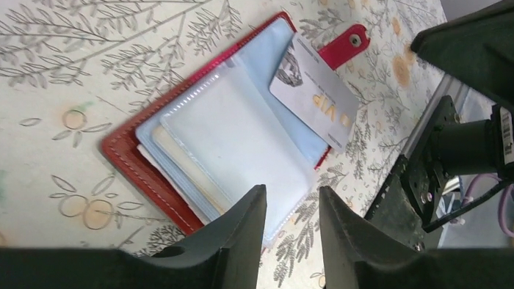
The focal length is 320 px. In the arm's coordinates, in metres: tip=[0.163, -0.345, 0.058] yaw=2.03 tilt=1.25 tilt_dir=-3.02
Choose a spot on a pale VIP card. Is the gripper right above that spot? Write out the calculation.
Pale VIP card: at (308, 86)
Going straight down, the gripper lands at: (230, 196)
Offset right in the picture: about 0.052 m
Offset up in the picture: about 0.083 m
Picture right, in the arm's axes = (cos(yaw), sin(yaw)) = (cos(2.03), sin(2.03)) = (-0.443, 0.896)
Picture up, in the arm's axes = (-sin(yaw), cos(yaw)) = (-0.896, -0.443)
Move = offset right * picture right + offset up * picture up = 0.052 * (-0.443, 0.896) + 0.083 * (-0.896, -0.443) = (-0.097, 0.010) m
New position = tip + move = (0.163, -0.345) + (-0.097, 0.010) = (0.066, -0.335) m
Length of the move = sqrt((-0.097)^2 + 0.010^2) = 0.098 m
Lined up (within 0.02 m)? 0.098 >= 0.02, so no
